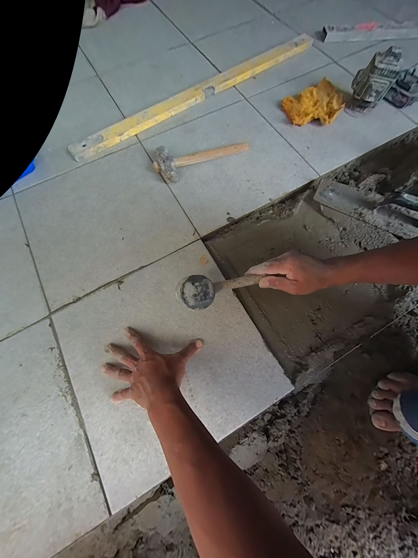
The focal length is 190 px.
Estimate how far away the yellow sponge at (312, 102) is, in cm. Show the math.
Edges: (288, 120), (342, 93)
True size ≈ 19.8 cm
Apparent size = √((342 − 288)² + (120 − 93)²) = 60 px
Distance from the camera = focal length × true size ÷ apparent size = 190 × 19.8 ÷ 60 = 62.7 cm
